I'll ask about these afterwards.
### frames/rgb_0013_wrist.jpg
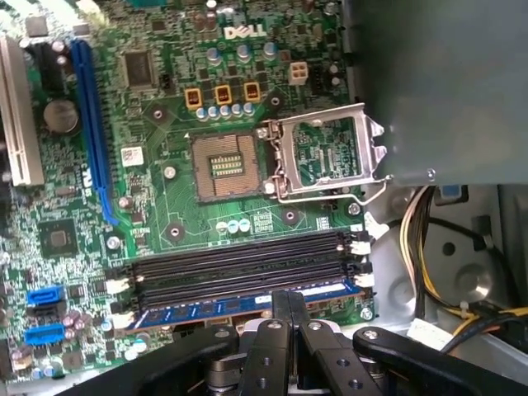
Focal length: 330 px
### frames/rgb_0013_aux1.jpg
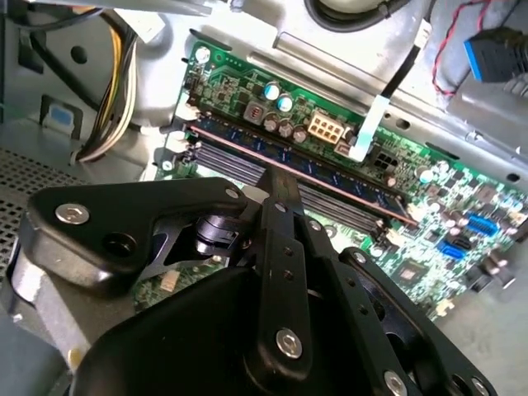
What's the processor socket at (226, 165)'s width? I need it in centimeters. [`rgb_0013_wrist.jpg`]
Around 4.0 cm.
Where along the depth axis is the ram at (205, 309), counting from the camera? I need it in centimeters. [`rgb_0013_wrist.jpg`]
Around 18.9 cm.
